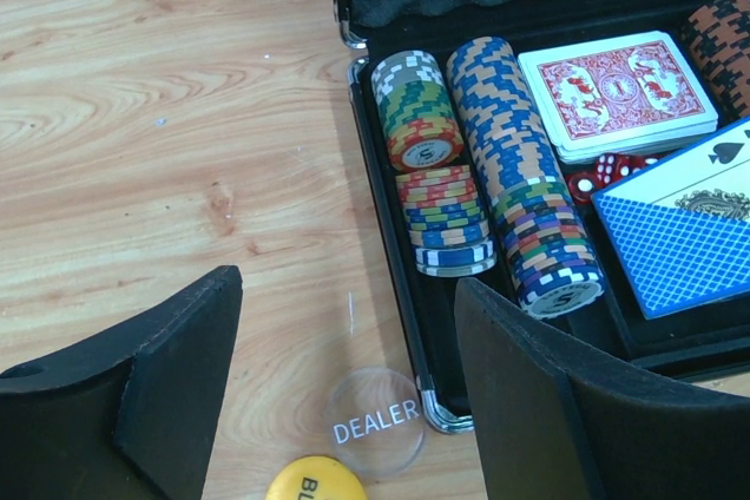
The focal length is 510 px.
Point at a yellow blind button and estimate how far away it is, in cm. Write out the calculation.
Location: (314, 479)
Edge pixels: (275, 478), (356, 478)
Apparent size = 356 − 275 = 81 px
Physical size ≈ 3.8 cm
Depth = focal length × physical size / apparent size = 510 × 3.8 / 81 = 23.9 cm
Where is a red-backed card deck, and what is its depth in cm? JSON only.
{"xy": [623, 102], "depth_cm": 27.9}
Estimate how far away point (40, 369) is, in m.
0.074
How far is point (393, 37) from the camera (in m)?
0.292
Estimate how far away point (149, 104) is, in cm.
33.4
